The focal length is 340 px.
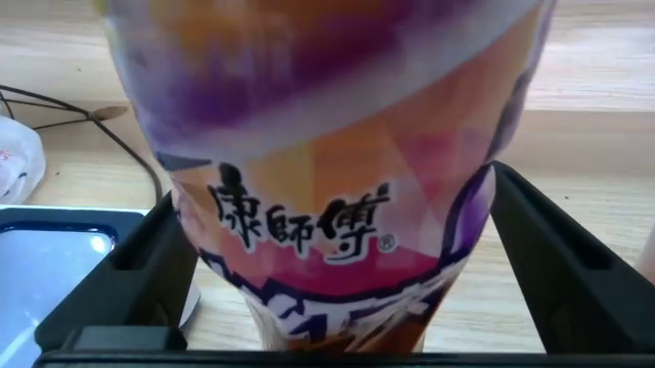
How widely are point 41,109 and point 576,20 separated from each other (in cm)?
64.4

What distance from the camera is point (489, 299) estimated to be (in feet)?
0.644

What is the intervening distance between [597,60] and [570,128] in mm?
75

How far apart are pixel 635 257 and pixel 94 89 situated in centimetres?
61.9

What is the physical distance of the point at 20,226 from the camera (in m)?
0.155

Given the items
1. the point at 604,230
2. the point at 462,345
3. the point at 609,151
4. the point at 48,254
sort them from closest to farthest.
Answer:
the point at 48,254
the point at 462,345
the point at 604,230
the point at 609,151

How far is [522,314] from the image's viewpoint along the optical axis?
0.187 metres

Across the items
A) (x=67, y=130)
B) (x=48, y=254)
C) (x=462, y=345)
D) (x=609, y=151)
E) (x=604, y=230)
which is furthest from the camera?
(x=67, y=130)

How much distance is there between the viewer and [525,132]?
1.108 feet

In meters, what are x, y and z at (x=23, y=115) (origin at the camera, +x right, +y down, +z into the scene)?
(-0.398, -0.090, 0.436)

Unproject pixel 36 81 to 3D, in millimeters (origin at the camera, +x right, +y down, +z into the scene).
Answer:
(-418, -148, 478)

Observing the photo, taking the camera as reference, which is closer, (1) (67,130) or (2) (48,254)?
(2) (48,254)

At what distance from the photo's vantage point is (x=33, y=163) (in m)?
0.289

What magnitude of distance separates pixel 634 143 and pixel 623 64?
89 mm

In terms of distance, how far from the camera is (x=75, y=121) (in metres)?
0.421

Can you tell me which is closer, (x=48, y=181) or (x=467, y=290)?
(x=467, y=290)

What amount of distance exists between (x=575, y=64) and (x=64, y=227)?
0.453m

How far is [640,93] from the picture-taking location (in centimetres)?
35.1

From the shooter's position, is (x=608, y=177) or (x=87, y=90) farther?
(x=87, y=90)

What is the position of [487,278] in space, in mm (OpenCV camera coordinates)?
(102, 60, 207)

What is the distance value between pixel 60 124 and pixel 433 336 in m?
0.483

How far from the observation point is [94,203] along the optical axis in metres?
0.291

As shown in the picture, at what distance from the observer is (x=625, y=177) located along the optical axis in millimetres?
274
